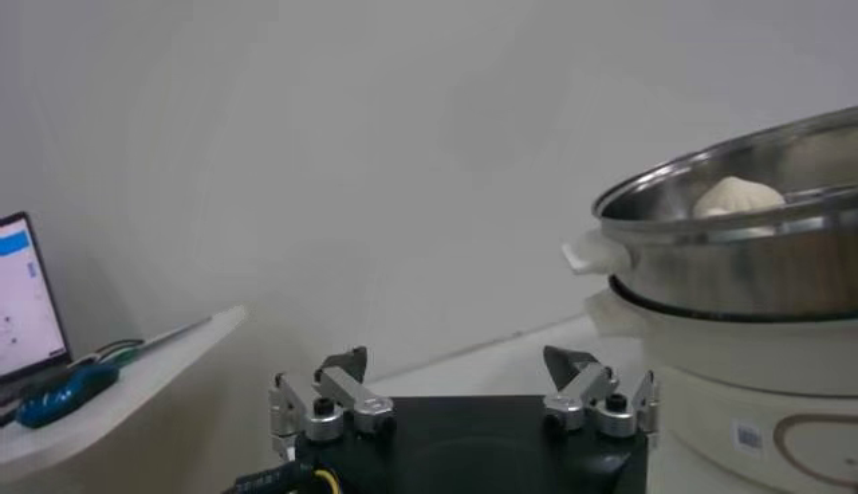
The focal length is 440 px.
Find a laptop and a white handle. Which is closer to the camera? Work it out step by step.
Laptop: at (34, 345), depth: about 65.5 cm
White handle: at (597, 257), depth: about 36.2 cm
Depths: 36.2 < 65.5
Answer: white handle
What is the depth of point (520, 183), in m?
0.675
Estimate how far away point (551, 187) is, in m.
0.675
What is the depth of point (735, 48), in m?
0.620
